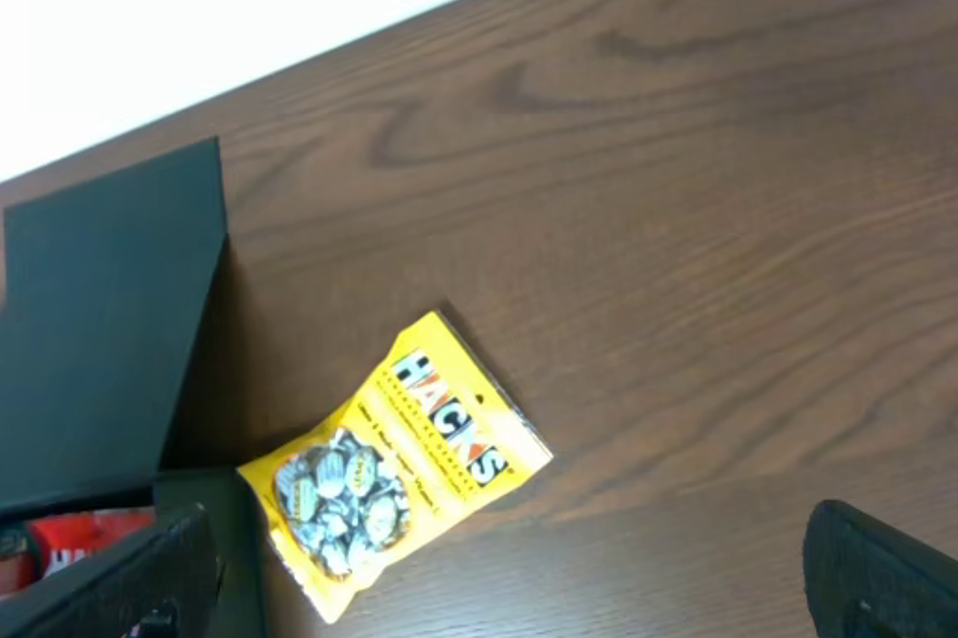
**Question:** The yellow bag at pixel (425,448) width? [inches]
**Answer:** 4 in

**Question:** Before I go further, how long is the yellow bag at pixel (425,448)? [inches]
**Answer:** 7 in

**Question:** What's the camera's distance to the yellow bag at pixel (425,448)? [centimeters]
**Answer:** 35 cm

